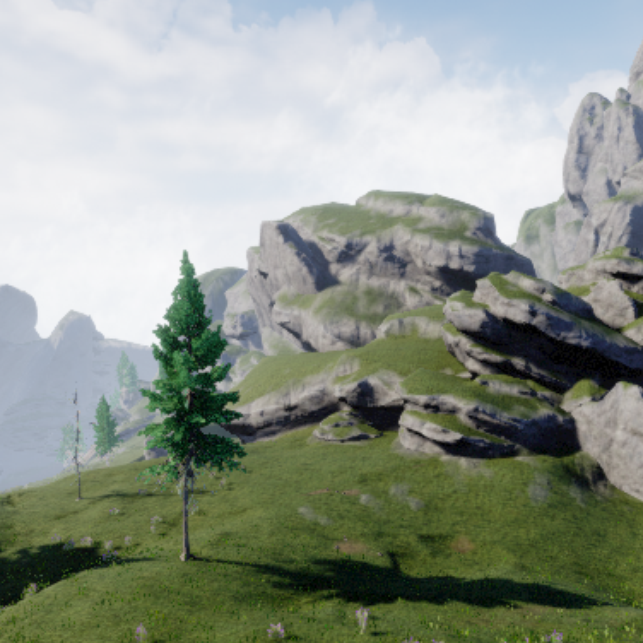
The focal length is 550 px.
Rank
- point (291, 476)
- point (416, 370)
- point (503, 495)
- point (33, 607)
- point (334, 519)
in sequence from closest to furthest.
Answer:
point (33, 607), point (334, 519), point (503, 495), point (291, 476), point (416, 370)

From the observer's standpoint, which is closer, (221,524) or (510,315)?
(221,524)

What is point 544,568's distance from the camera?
30801 mm

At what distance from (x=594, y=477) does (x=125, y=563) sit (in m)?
34.8

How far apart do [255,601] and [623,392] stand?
33.8m

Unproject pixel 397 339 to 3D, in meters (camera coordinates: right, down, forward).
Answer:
(9.41, 2.30, 64.76)

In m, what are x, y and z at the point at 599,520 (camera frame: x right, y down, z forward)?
(19.73, 14.16, 36.85)

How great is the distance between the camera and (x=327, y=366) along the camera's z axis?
61212 millimetres

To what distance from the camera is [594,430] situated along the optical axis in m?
44.2

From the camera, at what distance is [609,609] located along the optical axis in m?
24.6

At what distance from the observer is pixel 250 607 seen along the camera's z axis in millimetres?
23969

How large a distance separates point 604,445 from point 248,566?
31068 mm

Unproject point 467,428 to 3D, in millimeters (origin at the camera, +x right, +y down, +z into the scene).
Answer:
(12503, 9108, 45069)

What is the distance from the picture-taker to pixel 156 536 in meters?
34.6

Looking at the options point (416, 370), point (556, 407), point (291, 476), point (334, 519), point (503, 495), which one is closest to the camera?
point (334, 519)

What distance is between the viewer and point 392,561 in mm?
30683

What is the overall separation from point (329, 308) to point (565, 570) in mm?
50390

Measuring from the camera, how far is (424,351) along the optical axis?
5845cm

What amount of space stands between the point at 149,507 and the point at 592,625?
28.8 meters

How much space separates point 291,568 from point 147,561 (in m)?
7.09

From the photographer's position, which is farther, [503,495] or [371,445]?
[371,445]

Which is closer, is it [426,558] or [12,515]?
[426,558]

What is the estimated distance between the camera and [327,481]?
4164cm
